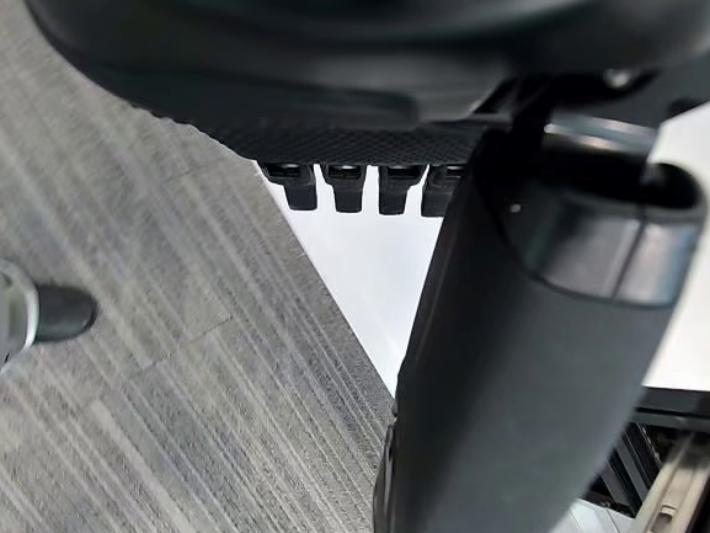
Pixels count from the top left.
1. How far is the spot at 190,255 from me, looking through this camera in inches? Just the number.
21.2
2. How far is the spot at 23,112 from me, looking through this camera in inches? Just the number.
19.5
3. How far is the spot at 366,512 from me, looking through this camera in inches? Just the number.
23.0
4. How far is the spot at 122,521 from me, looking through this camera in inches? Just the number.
18.3
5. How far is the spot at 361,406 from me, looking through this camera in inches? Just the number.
23.8
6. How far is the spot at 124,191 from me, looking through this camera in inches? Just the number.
20.6
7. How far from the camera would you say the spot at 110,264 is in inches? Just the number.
19.9
